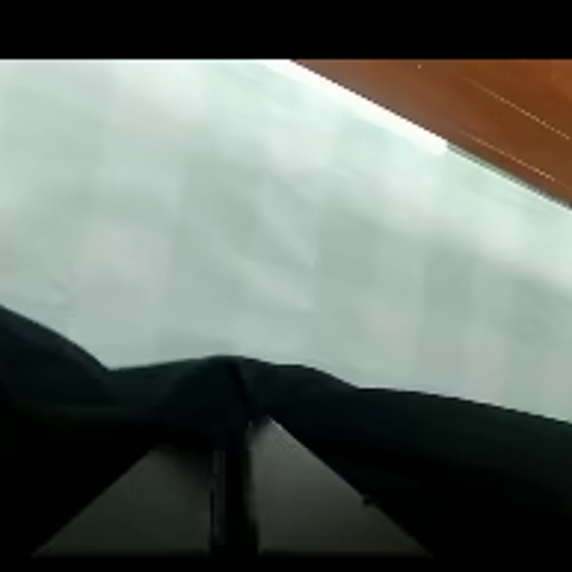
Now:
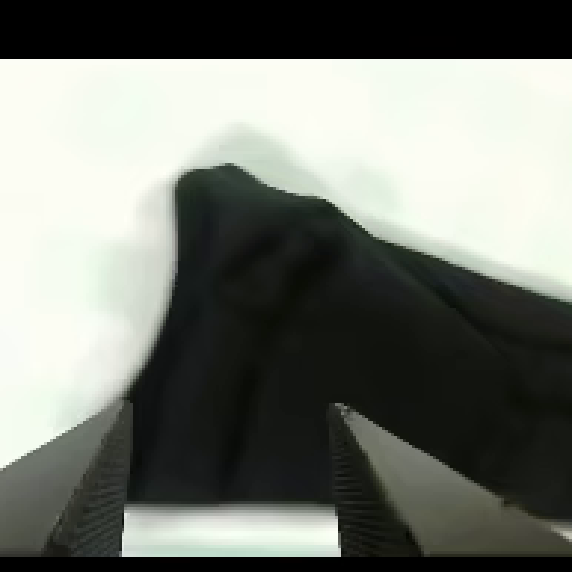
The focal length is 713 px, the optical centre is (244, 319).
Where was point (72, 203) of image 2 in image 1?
out of view
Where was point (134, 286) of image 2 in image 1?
out of view
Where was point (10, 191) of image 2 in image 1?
out of view
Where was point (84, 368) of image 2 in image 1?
out of view
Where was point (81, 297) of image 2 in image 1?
out of view
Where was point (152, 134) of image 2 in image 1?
out of view
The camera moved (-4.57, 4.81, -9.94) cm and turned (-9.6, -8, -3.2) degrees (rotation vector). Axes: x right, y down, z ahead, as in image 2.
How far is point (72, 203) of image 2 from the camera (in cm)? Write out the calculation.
In image 1: out of view, so can't triangulate
Depth ≈ 33.5 cm
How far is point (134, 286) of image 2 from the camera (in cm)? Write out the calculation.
In image 1: out of view, so can't triangulate
Depth ≈ 35.6 cm
